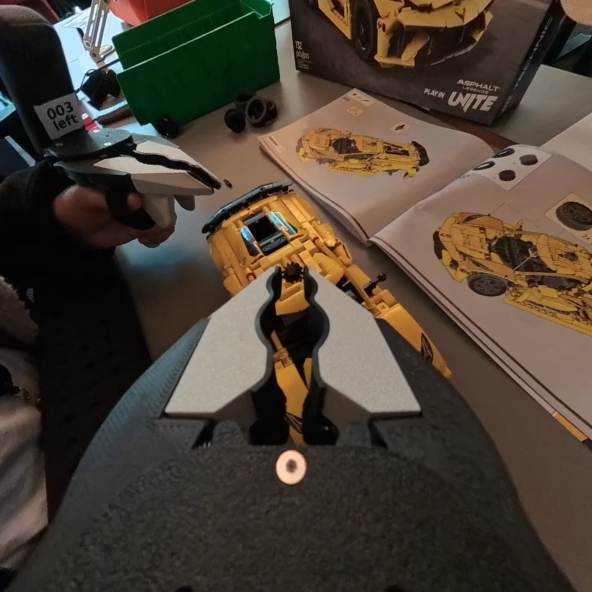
**Compute the depth of pixel <308, 239> in camera coordinates.**
0.218 meters

**If you measured from the camera, how much farther would pixel <404, 291> be than the small black gear near <290, 277>?**
0.063 meters

**Would you say pixel <207, 50> or pixel <462, 55> is farther from the camera?**
pixel <207, 50>

